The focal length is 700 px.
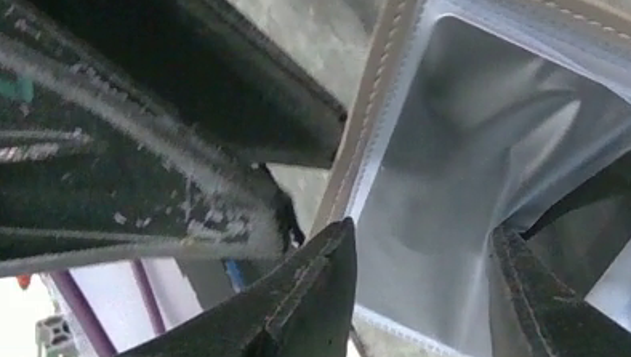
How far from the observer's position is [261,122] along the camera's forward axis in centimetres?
15.6

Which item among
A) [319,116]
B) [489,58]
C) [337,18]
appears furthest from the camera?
[337,18]

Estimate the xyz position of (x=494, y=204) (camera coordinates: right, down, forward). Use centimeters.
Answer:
(3.7, 0.5, 14.2)

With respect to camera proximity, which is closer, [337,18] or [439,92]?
[439,92]

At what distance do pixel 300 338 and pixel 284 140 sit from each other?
67 millimetres

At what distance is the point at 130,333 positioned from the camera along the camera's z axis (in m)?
0.547

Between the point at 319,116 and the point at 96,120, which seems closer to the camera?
the point at 96,120

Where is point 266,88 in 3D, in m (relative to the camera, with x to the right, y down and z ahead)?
(-0.010, -0.019, 0.151)

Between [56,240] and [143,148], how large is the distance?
30mm

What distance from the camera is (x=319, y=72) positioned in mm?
239

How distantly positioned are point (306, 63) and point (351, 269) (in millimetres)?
118

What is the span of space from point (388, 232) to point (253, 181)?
4.1cm

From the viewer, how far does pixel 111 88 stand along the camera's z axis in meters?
0.122

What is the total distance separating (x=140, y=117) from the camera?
0.123 metres

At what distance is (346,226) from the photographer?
0.147 m

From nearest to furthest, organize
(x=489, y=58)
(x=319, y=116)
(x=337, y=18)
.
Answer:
(x=489, y=58), (x=319, y=116), (x=337, y=18)

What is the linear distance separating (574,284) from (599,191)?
23mm

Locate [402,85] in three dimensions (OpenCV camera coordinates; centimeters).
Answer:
(1.7, -1.8, 13.3)

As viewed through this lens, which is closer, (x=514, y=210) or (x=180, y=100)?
(x=514, y=210)

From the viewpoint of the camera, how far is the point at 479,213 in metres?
0.145

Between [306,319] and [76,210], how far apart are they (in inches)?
2.27

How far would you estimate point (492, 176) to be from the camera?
0.138m

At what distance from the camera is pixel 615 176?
0.129 meters
